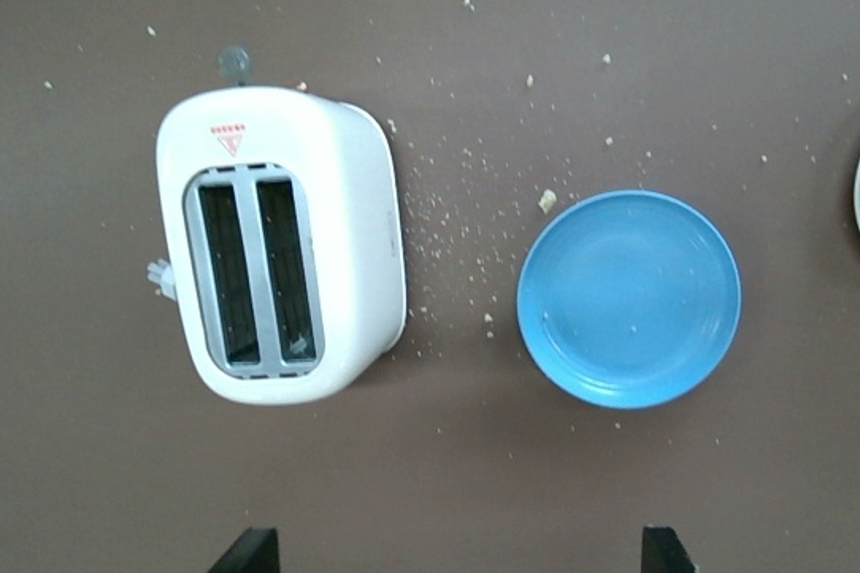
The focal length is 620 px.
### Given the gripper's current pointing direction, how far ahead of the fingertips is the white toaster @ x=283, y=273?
28.8 cm

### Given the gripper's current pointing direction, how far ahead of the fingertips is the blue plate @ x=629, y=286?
40.7 cm

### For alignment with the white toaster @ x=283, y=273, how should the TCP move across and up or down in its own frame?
14.9 cm to the left / 6.2 cm up

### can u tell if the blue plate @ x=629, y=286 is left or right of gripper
right

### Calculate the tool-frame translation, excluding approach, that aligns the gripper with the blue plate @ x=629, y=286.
12.6 cm to the right / 4.7 cm up

